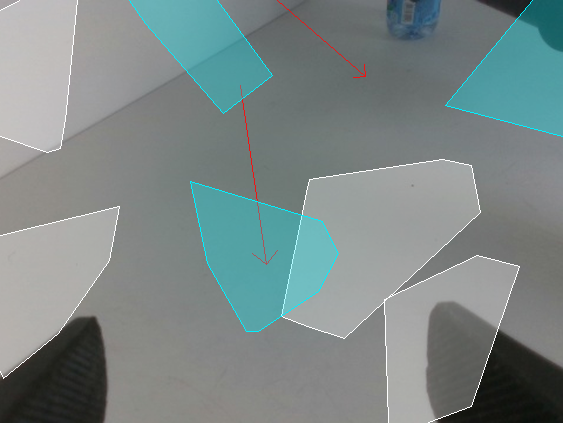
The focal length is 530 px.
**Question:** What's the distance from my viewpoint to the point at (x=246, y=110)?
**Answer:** Roughly 64.3 centimeters.

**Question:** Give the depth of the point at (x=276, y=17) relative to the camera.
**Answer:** I'd estimate 76.8 centimeters.

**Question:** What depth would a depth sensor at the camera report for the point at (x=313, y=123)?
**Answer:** Around 61.2 centimeters.

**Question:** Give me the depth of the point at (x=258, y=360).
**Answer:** I'd estimate 43.1 centimeters.

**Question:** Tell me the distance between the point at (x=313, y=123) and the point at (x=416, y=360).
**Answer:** About 29.7 centimeters, straight-line.

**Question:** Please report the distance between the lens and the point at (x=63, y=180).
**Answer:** Approximately 60.0 centimeters.

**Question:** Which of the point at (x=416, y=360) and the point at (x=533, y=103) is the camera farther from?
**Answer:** That would be the point at (x=533, y=103).

